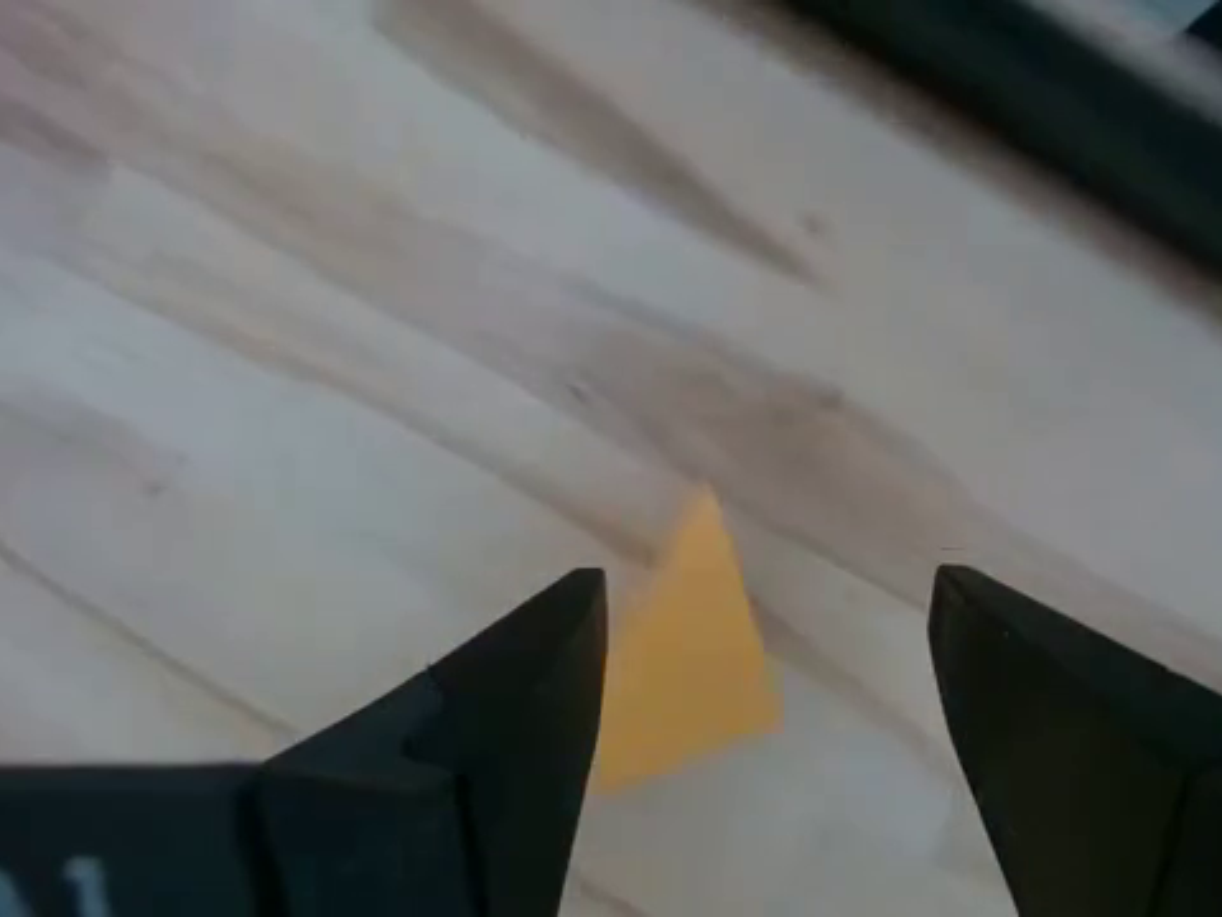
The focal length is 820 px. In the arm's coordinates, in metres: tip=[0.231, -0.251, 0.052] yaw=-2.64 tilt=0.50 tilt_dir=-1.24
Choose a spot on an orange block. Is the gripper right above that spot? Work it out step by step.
Orange block: pixel (683, 668)
Where the gripper would land: (723, 593)
Gap right in the picture ≈ -0.008 m
Gap up in the picture ≈ -0.015 m
Picture right, in the arm's axes = (cos(yaw), sin(yaw)) = (cos(-2.64), sin(-2.64)) = (-0.877, -0.481)
Picture up, in the arm's axes = (-sin(yaw), cos(yaw)) = (0.481, -0.877)
Move = gap right · picture right + gap up · picture up = -0.008 · (-0.877, -0.481) + (-0.015) · (0.481, -0.877) = (0.000, 0.017) m
Goal = tip + move = (0.231, -0.251) + (0.000, 0.017) = (0.231, -0.234) m
Distance to move = √(0.000² + 0.017²) = 0.017 m
Lined up (within 0.02 m)? 0.017 < 0.02, so yes
